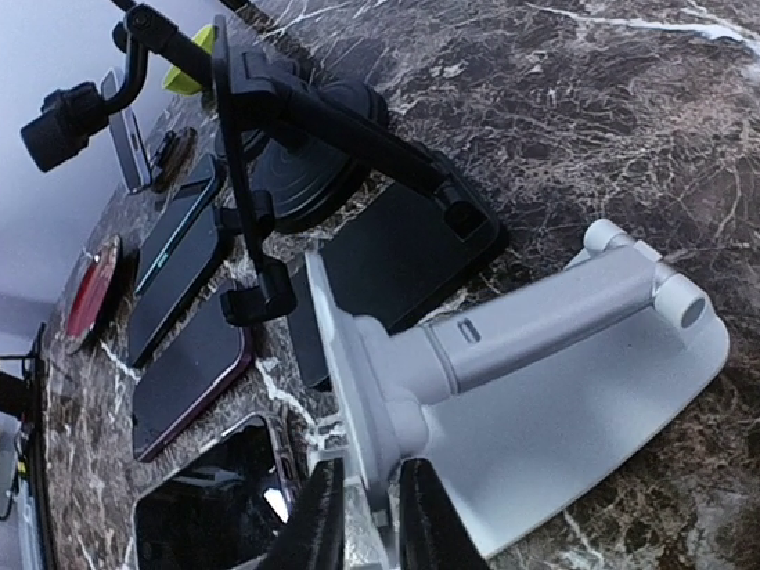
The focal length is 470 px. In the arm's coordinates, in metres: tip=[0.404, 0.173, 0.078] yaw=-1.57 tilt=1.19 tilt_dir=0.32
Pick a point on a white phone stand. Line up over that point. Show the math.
White phone stand: at (590, 411)
Where the gripper would land: (483, 492)
Offset right in the picture ≈ 0.037 m
Offset up in the picture ≈ 0.018 m
Picture right, in the arm's axes = (cos(yaw), sin(yaw)) = (cos(-1.57), sin(-1.57)) = (0.001, -1.000)
Picture up, in the arm's axes = (-sin(yaw), cos(yaw)) = (1.000, 0.001)
Move = offset right · picture right + offset up · picture up = 0.037 · (0.001, -1.000) + 0.018 · (1.000, 0.001) = (0.018, -0.037) m
New position = tip + move = (0.404, 0.173) + (0.018, -0.037) = (0.422, 0.136) m
Distance to move = √(0.018² + (-0.037)²) = 0.041 m
Lined up already (within 0.02 m)? 0.041 ≥ 0.02, so no
